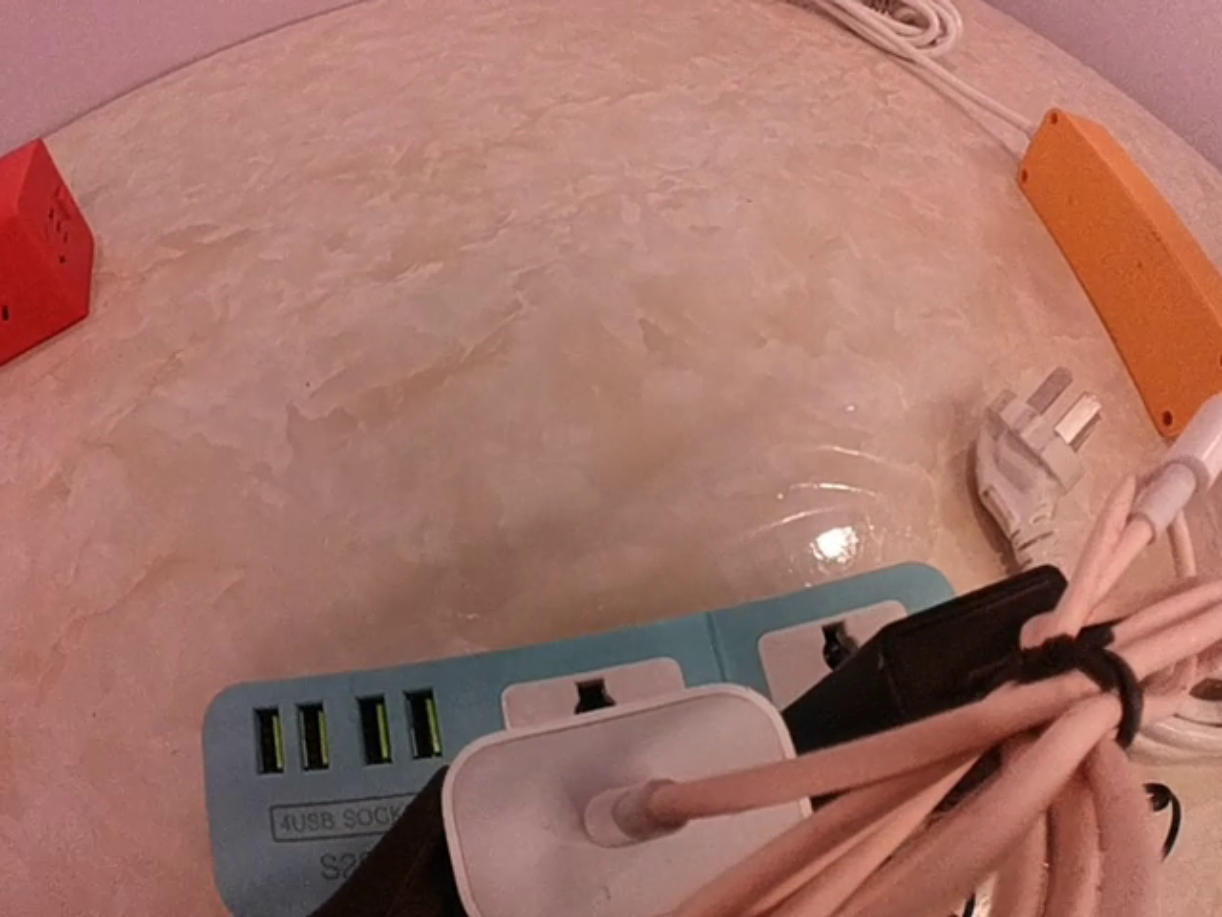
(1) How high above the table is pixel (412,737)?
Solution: 0.025m.
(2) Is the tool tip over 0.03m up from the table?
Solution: Yes.
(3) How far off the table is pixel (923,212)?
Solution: 0.000m.
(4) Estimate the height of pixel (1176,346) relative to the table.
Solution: 0.027m.
